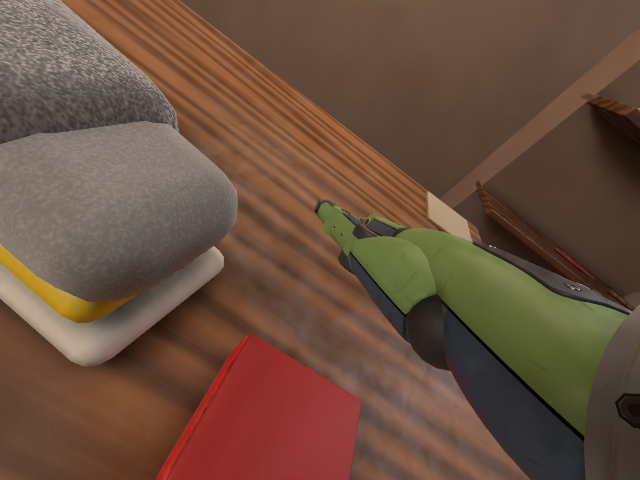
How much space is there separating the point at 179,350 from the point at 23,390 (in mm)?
98

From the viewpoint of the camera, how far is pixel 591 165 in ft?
3.280

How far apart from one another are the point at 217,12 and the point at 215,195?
168.9 cm

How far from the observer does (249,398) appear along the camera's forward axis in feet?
0.661

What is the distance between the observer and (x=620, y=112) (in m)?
0.752

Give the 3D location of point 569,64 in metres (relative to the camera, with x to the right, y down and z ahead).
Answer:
(1.038, -0.730, 1.081)

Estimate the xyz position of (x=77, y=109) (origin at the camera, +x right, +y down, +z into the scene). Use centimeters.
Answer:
(-13.6, -7.3, 14.5)

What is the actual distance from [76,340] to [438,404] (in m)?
0.411

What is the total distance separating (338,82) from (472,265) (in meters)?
1.539

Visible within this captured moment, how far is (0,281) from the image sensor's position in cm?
18.8

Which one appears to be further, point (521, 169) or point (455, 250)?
point (521, 169)

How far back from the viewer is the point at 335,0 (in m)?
1.176

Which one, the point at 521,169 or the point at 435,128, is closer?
the point at 521,169

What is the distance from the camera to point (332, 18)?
1217 mm

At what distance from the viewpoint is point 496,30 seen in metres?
1.084

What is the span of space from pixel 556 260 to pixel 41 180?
141.4 centimetres

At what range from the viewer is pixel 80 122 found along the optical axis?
0.147 m

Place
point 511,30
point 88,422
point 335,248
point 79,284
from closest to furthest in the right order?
point 79,284 → point 88,422 → point 335,248 → point 511,30

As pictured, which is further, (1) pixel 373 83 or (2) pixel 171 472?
(1) pixel 373 83

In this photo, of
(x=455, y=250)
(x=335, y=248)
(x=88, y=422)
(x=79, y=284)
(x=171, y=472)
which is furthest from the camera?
(x=335, y=248)

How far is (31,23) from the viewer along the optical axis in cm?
15.4

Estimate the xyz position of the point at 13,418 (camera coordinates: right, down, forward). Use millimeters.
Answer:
(-205, 119, 173)

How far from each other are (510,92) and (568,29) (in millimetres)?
251
